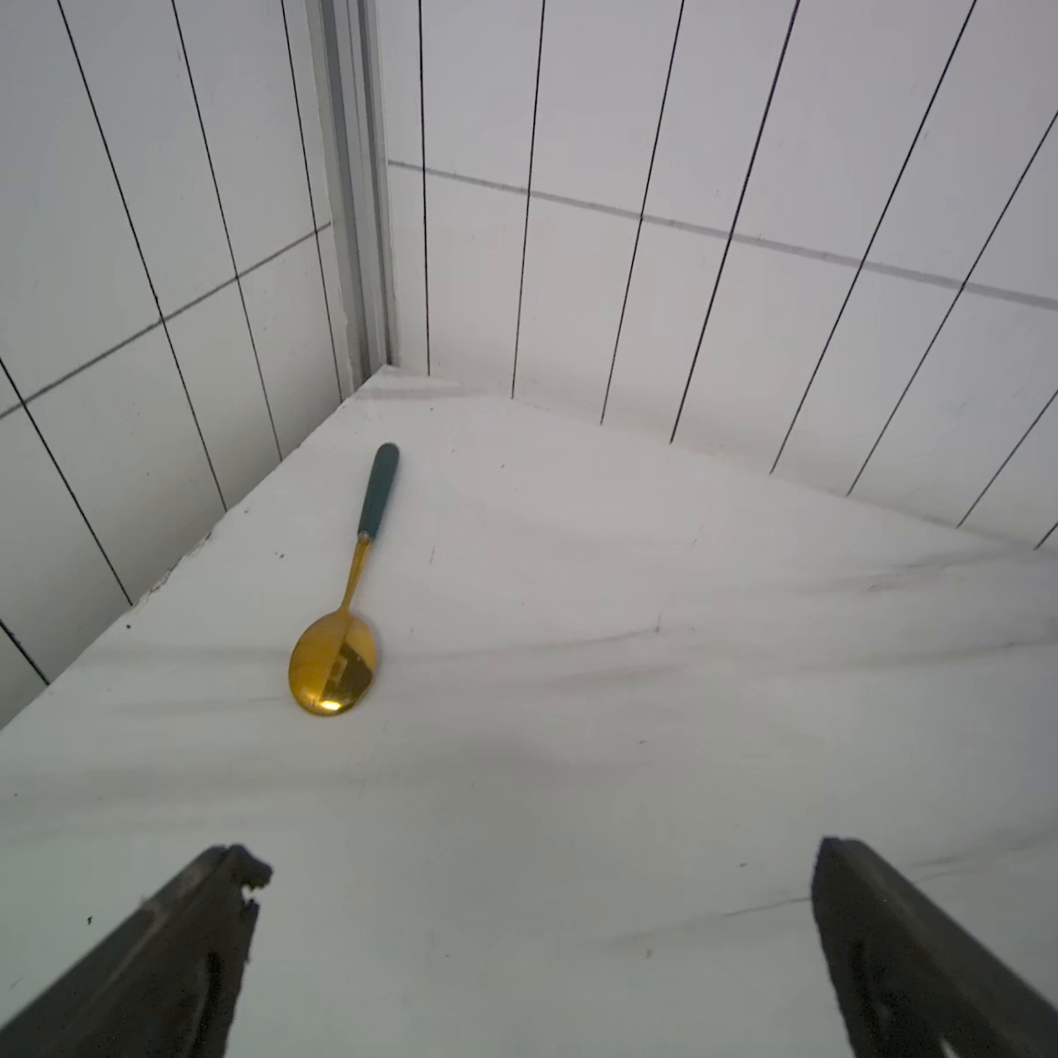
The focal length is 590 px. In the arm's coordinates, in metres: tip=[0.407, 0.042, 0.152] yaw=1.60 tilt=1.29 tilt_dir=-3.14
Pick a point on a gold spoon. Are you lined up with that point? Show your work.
Gold spoon: at (339, 641)
Going straight down, the gripper lands at: (469, 1043)
Error right in the image ≈ -0.069 m
Error up in the image ≈ 0.141 m
Image right, in the arm's axes = (cos(yaw), sin(yaw)) = (cos(1.60), sin(1.60)) = (-0.029, 1.000)
Image up, in the arm's axes = (-sin(yaw), cos(yaw)) = (-1.000, -0.029)
Move = error right * image right + error up * image up = -0.069 * (-0.029, 1.000) + 0.141 * (-1.000, -0.029) = (-0.139, -0.073) m
Target = tip + move = (0.407, 0.042) + (-0.139, -0.073) = (0.268, -0.031) m
Length of the move = sqrt((-0.139)^2 + (-0.073)^2) = 0.157 m
Lined up (within 0.02 m)? 0.157 >= 0.02, so no
